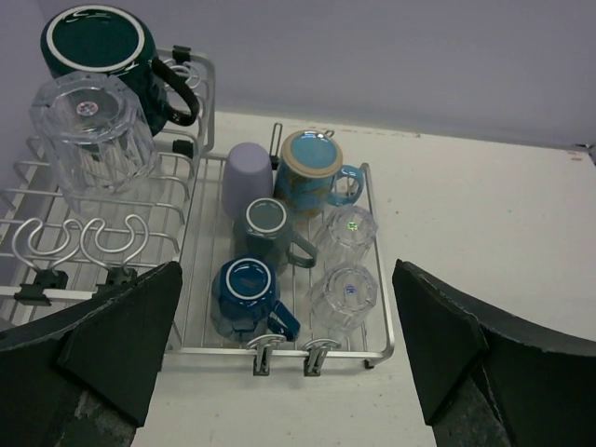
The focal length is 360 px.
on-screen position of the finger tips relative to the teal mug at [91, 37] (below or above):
below
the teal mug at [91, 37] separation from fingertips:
26 centimeters
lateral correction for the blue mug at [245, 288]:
5 centimeters to the left
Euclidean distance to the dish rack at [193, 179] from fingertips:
26 centimeters
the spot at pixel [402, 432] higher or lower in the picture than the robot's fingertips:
lower
